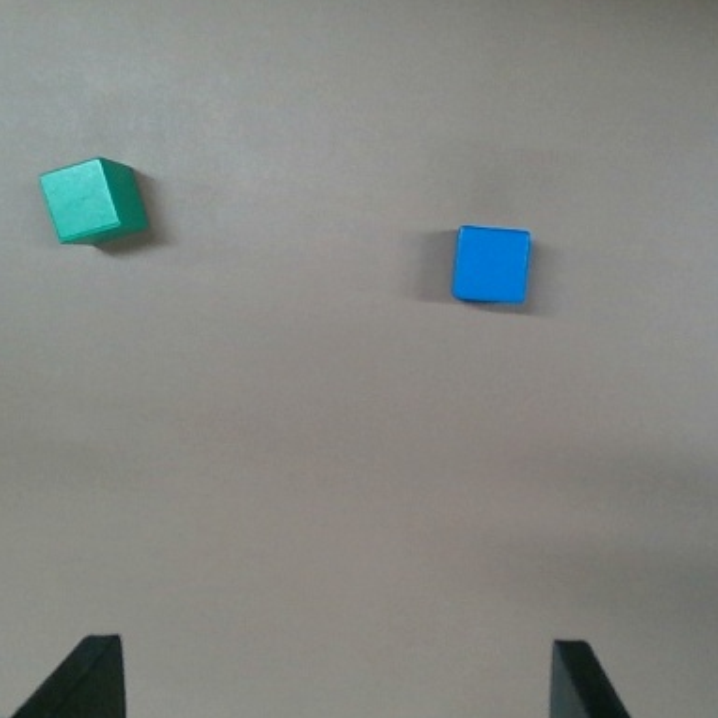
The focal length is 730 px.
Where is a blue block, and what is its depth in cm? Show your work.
Position in the image: (491, 254)
Edge pixels: (488, 301), (494, 228)
Size in the image = √((494 - 488)² + (301 - 228)²) = 73 px
True size ≈ 5.0 cm
Depth = focal length · true size / size in the image = 730 · 5.0 / 73 = 50.0 cm
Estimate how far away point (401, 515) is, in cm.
58.2
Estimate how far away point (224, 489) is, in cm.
58.7
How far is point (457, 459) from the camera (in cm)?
57.1
